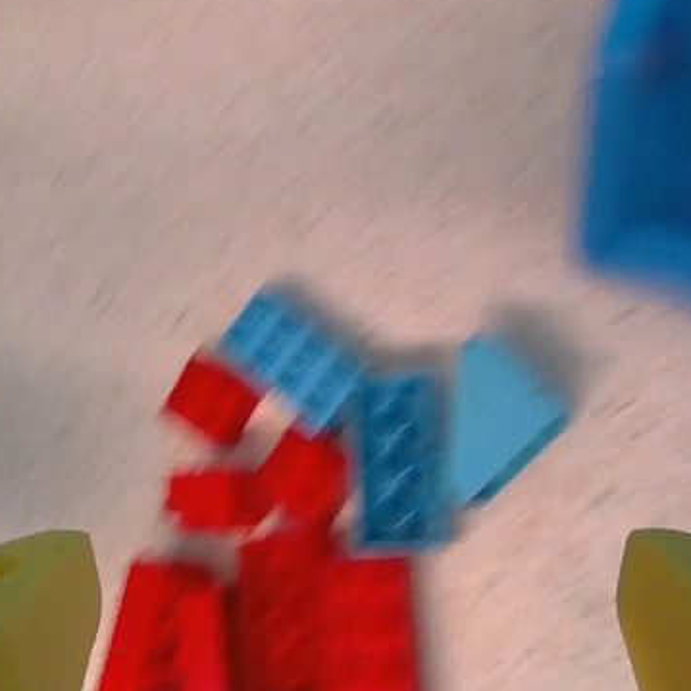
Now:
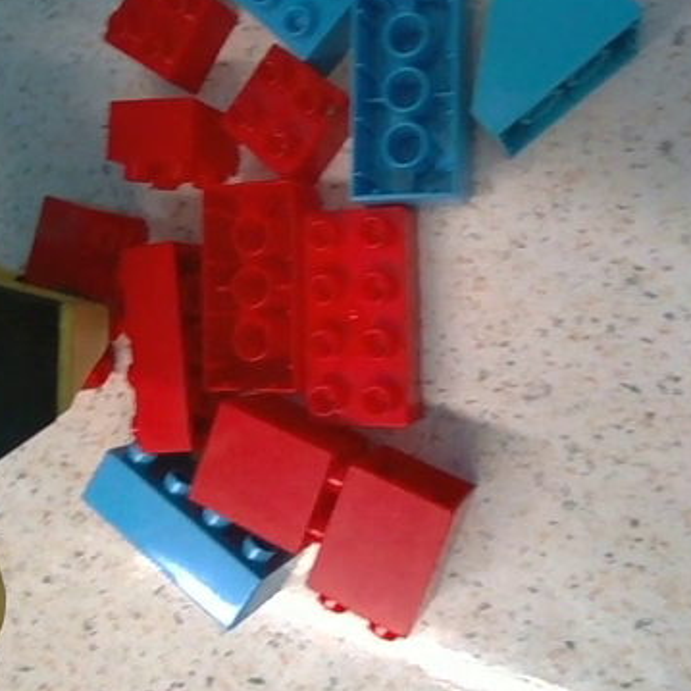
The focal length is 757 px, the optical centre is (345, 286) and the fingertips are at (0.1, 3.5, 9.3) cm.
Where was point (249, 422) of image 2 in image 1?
out of view
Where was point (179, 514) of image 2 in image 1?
out of view
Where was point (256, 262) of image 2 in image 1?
[286, 602]
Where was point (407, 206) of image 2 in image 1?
[403, 553]
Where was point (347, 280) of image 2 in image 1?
[361, 619]
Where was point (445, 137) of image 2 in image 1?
[429, 496]
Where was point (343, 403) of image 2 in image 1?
out of view
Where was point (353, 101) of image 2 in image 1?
[356, 469]
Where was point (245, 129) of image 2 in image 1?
[274, 488]
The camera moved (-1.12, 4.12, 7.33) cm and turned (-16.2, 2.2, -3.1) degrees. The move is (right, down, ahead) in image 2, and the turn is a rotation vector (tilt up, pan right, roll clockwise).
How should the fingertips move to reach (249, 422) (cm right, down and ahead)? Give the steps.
Match in image 1: out of view, so can't triangulate
Depth by eye ≈ 21.7 cm
Right of the camera = (x - centre x) * depth / focal length = (249 - 345) * 21.7 / 757 = -2.8 cm
Down from the camera = (y - centre y) * depth / focal length = (422 - 286) * 21.7 / 757 = 3.9 cm
Offset = (right, down, depth) - fingertips = (-2.8, 3.9, 21.7) - (0.1, 3.5, 9.3) = (-2.9, 0.4, 12.4) cm
If I closed now, would that point be between the fingertips? no
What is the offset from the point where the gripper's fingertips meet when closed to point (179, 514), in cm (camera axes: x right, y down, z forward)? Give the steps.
Match in image 1: out of view, so can't triangulate
Depth by eye ≈ 22.4 cm
Right of the camera = (x - centre x) * depth / focal length = (179 - 345) * 22.4 / 757 = -4.9 cm
Down from the camera = (y - centre y) * depth / focal length = (514 - 286) * 22.4 / 757 = 6.7 cm
Offset = (right, down, depth) - fingertips = (-4.9, 6.7, 22.4) - (0.1, 3.5, 9.3) = (-5.0, 3.2, 13.1) cm
If I closed now, would that point be between the fingertips? no
